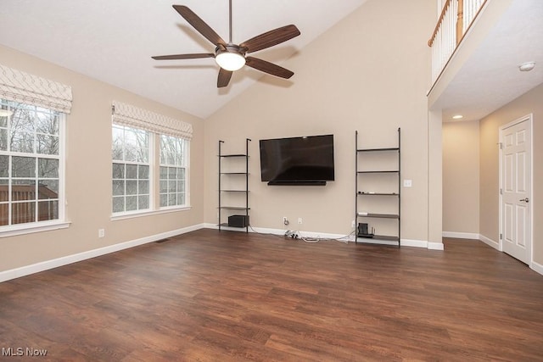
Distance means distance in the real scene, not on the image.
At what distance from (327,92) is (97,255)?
4.93 meters

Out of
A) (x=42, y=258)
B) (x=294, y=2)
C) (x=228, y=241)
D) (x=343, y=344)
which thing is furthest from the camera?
(x=228, y=241)

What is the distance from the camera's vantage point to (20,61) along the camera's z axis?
9.61ft

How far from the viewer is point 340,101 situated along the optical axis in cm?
487

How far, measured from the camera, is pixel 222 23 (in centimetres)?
372

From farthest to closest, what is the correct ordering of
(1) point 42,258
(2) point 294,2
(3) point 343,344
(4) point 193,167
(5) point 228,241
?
1. (4) point 193,167
2. (5) point 228,241
3. (2) point 294,2
4. (1) point 42,258
5. (3) point 343,344

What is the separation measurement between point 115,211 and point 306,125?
388cm

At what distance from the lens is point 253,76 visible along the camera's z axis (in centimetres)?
537

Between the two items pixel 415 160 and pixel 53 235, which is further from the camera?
pixel 415 160

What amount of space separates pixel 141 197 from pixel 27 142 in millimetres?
1842

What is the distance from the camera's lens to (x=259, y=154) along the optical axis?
552 cm

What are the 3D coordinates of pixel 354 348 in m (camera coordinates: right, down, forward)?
(0.57, 1.15, 1.69)

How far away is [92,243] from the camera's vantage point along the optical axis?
370 cm

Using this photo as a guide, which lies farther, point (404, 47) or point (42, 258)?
point (404, 47)

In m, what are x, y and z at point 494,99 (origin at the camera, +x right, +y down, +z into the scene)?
(3.33, -1.22, 3.68)

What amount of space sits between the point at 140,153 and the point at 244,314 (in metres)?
3.70

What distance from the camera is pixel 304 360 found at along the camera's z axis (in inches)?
61.6

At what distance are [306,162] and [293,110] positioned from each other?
1.22 meters

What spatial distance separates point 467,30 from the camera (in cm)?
249

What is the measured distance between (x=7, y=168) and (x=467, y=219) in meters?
7.44

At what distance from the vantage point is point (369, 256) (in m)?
3.79

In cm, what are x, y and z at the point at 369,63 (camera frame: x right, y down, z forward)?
(186, -224, 467)

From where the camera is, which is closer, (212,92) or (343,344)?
(343,344)
